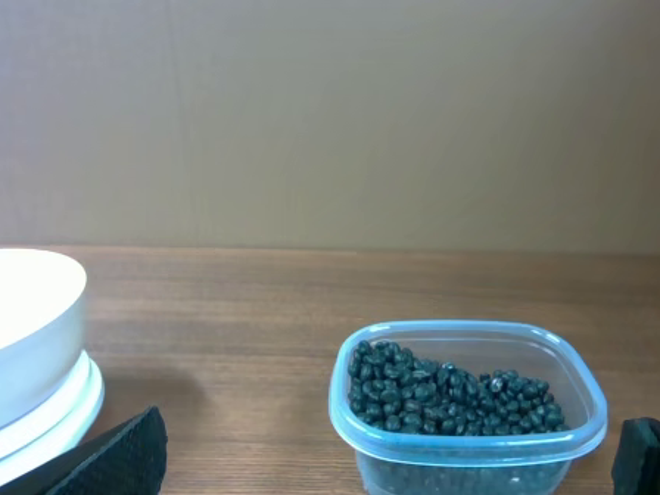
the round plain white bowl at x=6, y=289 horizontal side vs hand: Left.
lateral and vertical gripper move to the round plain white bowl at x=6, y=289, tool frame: 29.7 cm to the left / 9.4 cm down.
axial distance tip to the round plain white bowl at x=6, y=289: 24.2 cm.
